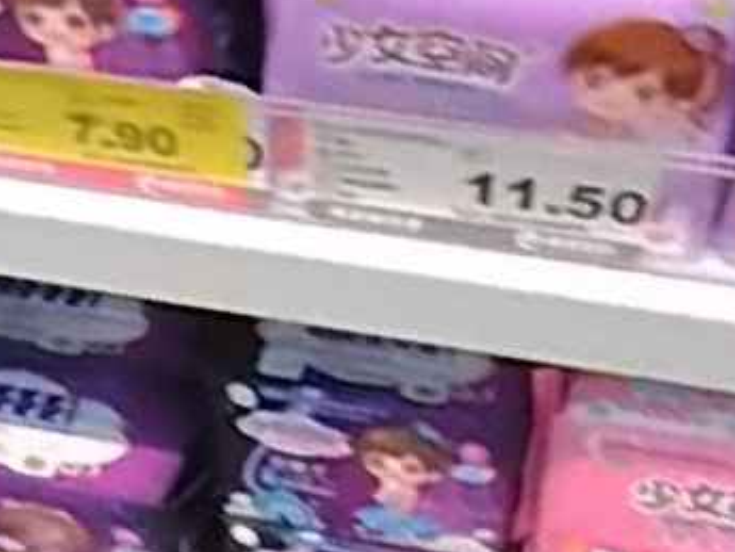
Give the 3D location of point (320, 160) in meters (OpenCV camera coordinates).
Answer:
(-0.013, -0.031, 0.373)

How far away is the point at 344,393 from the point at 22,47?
16.2 centimetres

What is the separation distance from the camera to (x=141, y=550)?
51.5 cm

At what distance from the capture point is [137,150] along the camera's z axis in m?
0.383

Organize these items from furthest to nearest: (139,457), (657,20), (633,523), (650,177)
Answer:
(139,457), (633,523), (650,177), (657,20)

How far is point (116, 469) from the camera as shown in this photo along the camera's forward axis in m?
0.504

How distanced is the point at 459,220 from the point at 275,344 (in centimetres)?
11.7

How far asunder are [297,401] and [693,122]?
178 mm

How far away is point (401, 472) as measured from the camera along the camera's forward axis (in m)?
0.475

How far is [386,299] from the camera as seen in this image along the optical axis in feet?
1.330

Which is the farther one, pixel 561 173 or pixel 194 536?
pixel 194 536

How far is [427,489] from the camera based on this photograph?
0.484 m

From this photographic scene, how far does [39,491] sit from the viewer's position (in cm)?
50.7

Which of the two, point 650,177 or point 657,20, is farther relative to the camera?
point 650,177

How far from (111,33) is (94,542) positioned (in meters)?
0.230

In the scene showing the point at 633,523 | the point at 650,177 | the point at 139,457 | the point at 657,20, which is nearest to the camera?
the point at 657,20

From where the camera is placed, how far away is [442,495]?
48.9 cm

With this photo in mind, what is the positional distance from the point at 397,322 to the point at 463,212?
48mm

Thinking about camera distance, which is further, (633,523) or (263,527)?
(263,527)

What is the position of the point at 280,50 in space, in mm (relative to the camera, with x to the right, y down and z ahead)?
(-22, -57, 350)

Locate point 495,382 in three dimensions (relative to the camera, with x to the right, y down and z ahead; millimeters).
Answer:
(41, 35, 461)

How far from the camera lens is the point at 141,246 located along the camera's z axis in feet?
1.335

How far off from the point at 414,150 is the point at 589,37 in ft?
0.192
